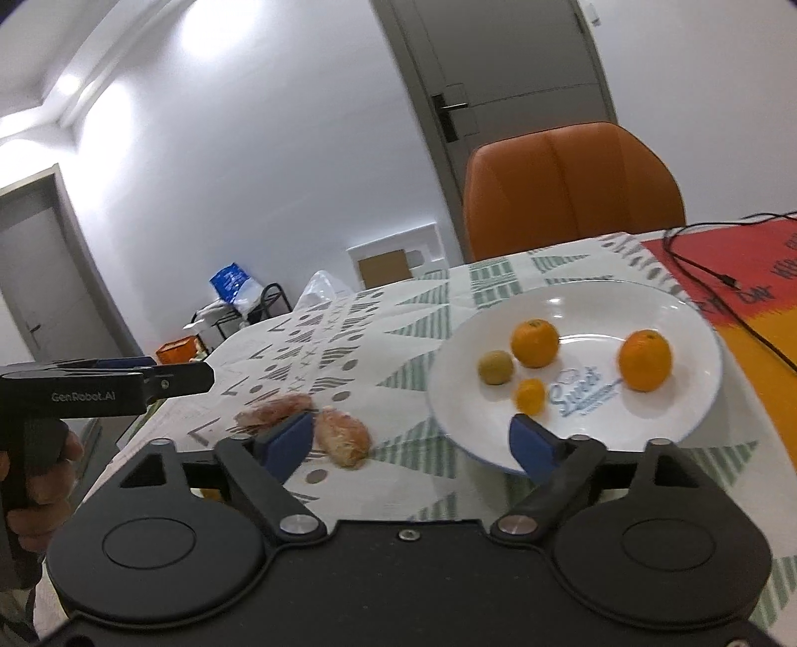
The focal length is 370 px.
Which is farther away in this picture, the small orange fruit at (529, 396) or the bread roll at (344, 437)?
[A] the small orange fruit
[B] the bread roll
B
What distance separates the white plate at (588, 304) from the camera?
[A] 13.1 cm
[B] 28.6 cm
B
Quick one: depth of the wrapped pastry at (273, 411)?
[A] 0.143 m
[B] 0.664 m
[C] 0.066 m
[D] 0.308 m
D
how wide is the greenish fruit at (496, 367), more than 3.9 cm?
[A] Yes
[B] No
B
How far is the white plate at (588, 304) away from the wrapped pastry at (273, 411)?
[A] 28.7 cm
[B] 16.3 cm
A
